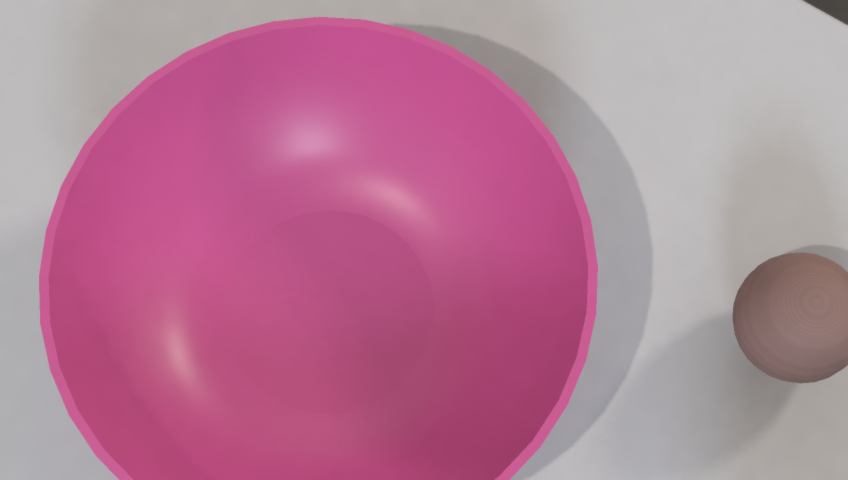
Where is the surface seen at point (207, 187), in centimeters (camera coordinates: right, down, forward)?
(-7.4, -1.8, 47.4)

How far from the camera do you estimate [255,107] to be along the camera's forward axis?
18.49 inches

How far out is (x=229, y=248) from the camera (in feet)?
1.570

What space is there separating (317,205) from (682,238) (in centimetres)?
12.8

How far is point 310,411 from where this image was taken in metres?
0.463

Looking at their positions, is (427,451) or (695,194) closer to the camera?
(427,451)

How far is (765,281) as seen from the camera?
17.46 inches

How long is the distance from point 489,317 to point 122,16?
177 mm

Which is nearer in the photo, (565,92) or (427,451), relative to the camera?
(427,451)

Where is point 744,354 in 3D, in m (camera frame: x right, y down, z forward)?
(0.109, 0.039, 0.473)

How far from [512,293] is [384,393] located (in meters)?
0.055

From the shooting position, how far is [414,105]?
467mm

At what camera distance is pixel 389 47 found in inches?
17.86

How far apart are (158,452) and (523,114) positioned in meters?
0.156

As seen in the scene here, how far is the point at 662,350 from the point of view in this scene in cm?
47.3

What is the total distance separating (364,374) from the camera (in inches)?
18.37

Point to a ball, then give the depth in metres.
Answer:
(794,317), 0.434 metres
